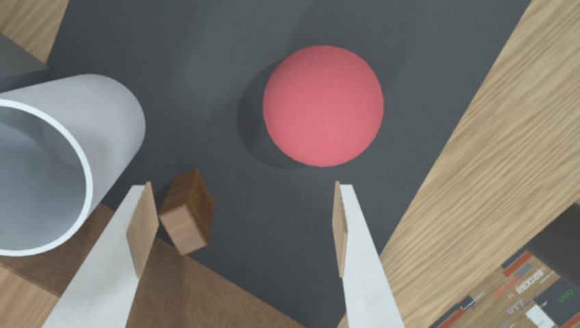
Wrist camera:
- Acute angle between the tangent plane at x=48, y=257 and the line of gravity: 0 deg
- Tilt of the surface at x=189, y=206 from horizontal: 89 deg
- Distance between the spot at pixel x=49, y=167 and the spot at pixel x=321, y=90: 13.6 centimeters
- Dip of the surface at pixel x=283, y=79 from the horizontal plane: 62 deg
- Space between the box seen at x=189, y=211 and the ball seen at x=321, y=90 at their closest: 4.5 centimeters
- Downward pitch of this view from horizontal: 72 deg
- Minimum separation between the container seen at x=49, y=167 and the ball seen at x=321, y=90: 6.0 centimeters
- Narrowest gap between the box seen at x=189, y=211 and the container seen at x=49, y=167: 2.3 centimeters
